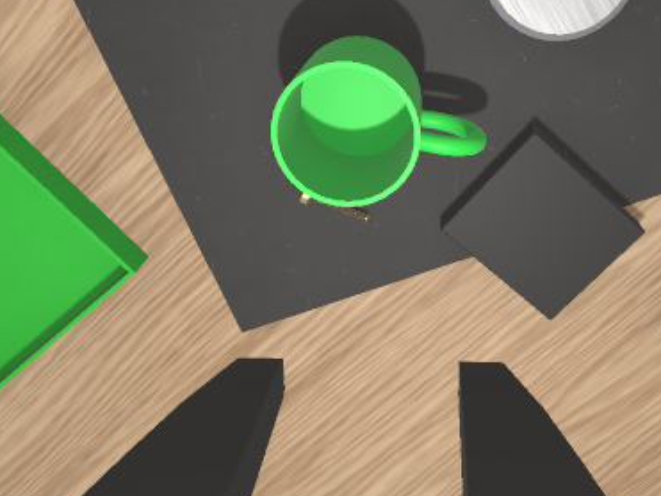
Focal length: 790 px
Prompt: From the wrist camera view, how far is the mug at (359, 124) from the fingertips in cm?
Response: 34.7 centimeters.

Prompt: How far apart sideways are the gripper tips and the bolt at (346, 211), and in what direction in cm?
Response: Left: 4.4 centimeters.

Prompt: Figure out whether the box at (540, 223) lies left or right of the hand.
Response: Right.

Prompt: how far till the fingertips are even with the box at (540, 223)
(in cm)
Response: 33.1 centimeters.

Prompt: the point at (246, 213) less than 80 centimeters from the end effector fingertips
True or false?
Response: True.

